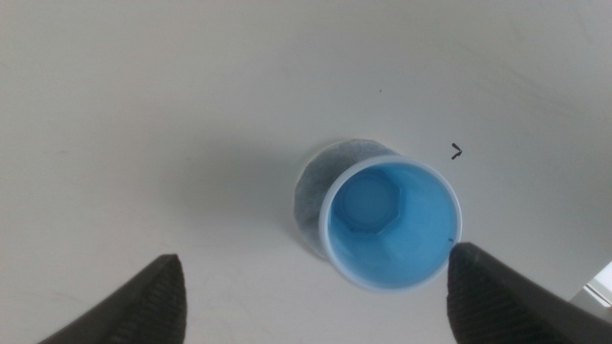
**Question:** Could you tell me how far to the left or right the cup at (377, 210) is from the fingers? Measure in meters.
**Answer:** right by 0.043 m

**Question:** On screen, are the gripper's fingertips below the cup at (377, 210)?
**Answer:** yes

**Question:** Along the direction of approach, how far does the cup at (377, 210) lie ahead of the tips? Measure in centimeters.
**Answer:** 15.5 cm

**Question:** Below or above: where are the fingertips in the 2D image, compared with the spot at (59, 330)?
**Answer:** above

